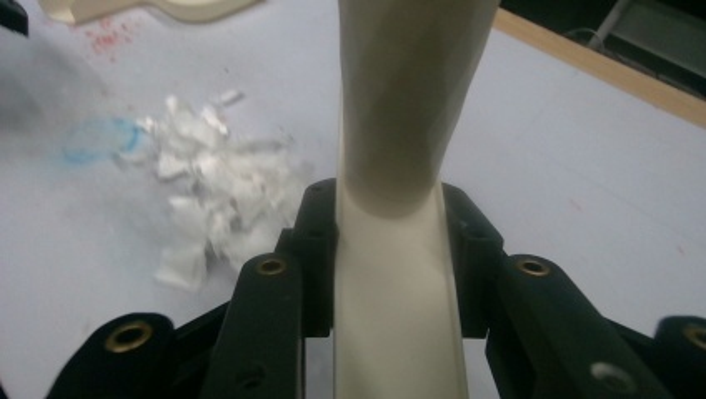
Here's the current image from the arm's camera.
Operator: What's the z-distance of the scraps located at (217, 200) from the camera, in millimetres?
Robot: 236
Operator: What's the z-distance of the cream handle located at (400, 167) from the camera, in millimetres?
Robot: 84
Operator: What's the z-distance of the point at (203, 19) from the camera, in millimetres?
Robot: 354
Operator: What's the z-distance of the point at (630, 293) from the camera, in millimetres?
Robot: 227
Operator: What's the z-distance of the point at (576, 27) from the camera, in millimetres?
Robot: 1487
